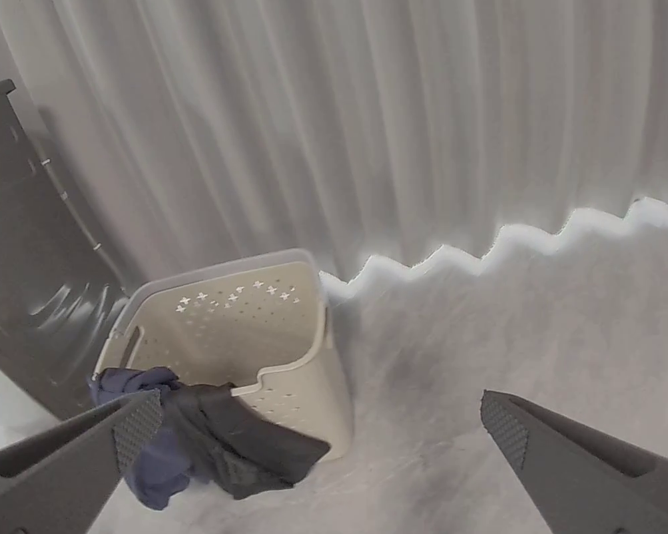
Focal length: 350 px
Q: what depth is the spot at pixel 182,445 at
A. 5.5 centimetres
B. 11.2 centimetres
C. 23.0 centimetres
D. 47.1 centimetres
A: D
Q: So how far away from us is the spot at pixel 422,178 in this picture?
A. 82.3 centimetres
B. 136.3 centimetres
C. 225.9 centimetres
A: A
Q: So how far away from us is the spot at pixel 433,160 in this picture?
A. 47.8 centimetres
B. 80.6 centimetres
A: B
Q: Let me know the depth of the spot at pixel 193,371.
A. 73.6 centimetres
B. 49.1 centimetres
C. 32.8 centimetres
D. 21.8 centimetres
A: A
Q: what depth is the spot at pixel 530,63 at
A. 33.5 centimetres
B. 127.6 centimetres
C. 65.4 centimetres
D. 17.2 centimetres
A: C
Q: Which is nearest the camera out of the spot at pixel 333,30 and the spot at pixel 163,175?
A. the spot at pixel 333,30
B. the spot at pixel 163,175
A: A
